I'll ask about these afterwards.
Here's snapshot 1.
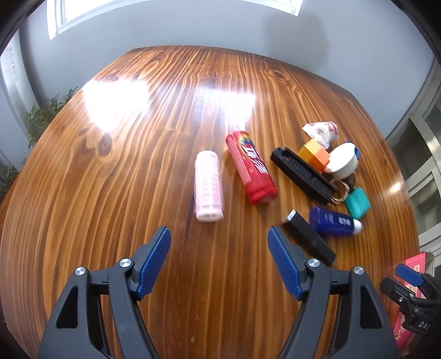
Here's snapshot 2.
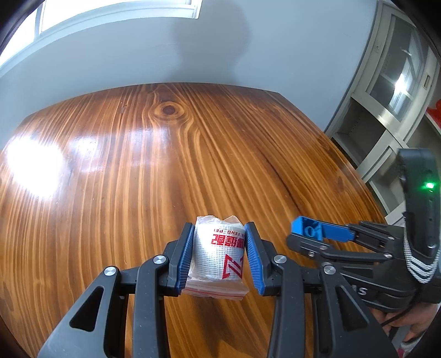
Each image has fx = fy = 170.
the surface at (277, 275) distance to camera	70 millimeters
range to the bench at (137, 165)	220 millimeters
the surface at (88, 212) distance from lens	161 millimeters
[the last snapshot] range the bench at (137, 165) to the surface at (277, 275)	218 millimeters
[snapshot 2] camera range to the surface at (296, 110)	495 millimeters
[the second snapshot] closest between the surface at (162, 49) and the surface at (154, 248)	the surface at (154, 248)
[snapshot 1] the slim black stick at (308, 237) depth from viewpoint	156 millimeters
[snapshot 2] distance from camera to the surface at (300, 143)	350 millimeters
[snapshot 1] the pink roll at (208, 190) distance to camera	163 millimeters
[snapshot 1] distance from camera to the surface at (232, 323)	123 millimeters
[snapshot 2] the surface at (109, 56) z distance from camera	329 millimeters
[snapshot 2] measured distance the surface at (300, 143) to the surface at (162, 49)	484 millimeters
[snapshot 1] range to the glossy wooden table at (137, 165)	196 millimeters
